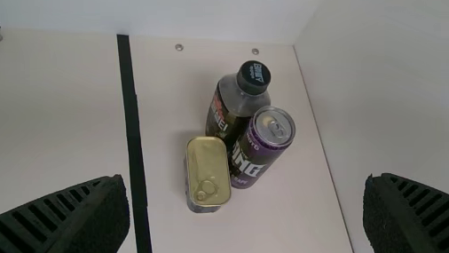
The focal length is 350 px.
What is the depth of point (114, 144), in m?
0.491
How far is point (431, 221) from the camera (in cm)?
8.7
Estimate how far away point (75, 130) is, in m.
0.479
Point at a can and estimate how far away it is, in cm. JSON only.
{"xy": [269, 133], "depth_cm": 41.0}
